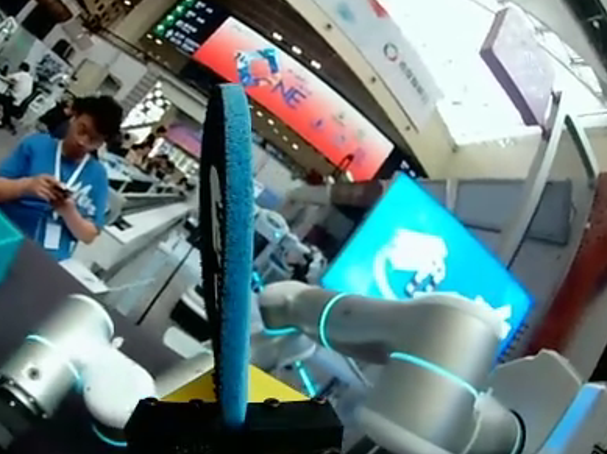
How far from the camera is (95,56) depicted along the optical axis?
18.731ft

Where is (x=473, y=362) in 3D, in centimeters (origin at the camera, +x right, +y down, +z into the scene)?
(18.7, 13.7, 29.6)

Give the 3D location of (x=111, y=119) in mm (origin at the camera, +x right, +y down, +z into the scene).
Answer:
(-741, -444, 1102)

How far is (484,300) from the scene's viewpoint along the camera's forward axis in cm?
145.3

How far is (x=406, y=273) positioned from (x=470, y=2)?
5.986 m

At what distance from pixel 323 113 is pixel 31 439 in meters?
7.210

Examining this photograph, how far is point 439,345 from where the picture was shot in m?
0.308

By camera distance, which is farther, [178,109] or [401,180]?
[178,109]

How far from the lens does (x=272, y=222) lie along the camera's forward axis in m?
2.912

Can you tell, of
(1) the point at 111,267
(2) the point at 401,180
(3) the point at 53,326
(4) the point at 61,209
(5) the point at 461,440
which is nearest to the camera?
(5) the point at 461,440

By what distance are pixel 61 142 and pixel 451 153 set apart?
8.209m

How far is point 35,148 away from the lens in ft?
3.274

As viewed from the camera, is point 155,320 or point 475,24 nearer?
point 155,320

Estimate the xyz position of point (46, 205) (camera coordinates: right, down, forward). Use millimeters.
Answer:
(-986, -98, 995)

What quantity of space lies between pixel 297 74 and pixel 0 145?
5.896 m

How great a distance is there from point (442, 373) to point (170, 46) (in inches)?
308.61

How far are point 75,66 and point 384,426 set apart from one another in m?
8.446

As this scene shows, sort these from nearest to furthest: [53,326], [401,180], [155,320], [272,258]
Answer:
1. [53,326]
2. [401,180]
3. [155,320]
4. [272,258]

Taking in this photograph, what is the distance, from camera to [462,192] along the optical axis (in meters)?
3.699

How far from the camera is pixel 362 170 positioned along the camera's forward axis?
7072 millimetres

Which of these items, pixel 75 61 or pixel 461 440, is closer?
pixel 461 440

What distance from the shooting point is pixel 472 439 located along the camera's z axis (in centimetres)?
28.6

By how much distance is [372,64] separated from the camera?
21.554ft
